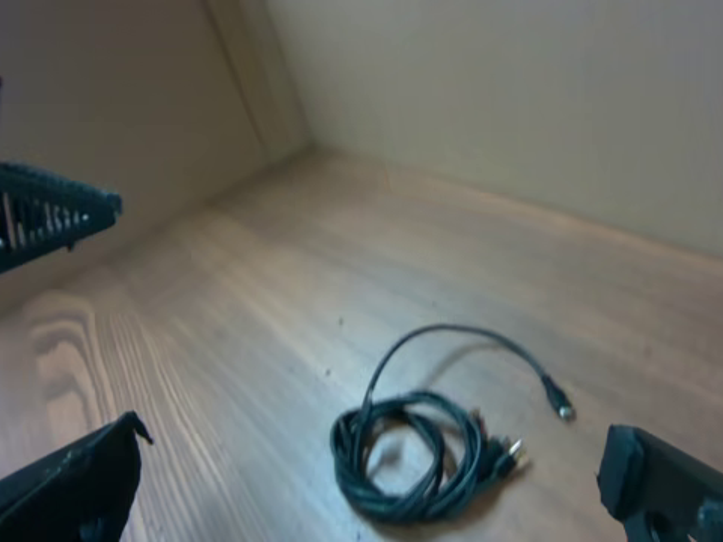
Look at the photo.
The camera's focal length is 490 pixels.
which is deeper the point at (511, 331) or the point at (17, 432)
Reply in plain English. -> The point at (17, 432) is the farther one.
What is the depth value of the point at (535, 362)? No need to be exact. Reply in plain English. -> Maybe 0.47 m.
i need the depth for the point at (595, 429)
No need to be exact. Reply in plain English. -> Looks like 0.40 m.
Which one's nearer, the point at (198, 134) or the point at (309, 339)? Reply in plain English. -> Should be the point at (309, 339).
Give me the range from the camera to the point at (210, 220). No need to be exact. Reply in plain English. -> I'd estimate 0.93 m.
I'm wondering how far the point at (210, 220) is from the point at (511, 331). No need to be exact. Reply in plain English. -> Just about 0.63 m.
